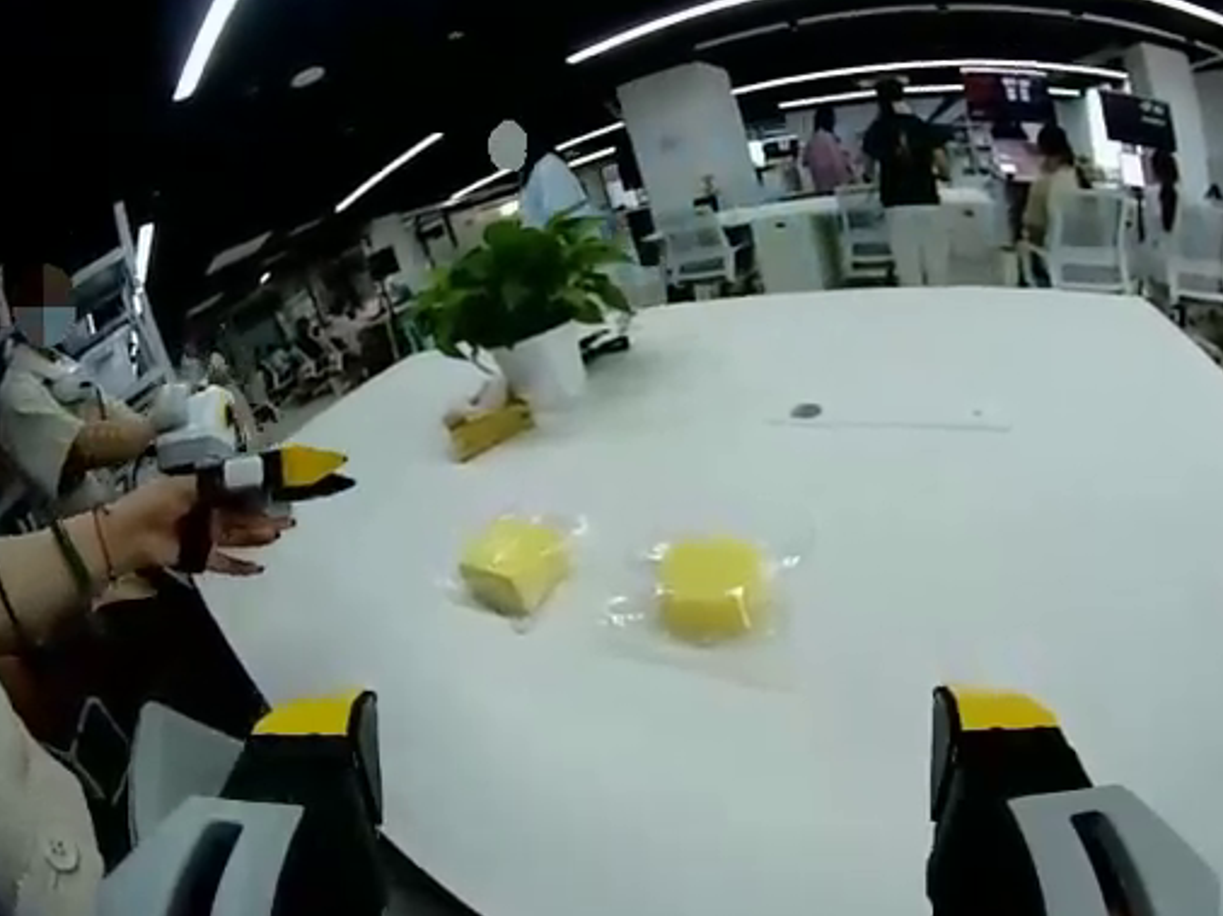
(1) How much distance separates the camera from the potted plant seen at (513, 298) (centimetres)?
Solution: 69.0 cm
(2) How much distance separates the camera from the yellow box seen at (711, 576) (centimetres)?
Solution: 36.4 cm
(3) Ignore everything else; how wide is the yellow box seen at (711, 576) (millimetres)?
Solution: 78 mm
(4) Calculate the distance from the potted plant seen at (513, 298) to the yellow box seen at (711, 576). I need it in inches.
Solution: 20.6 in
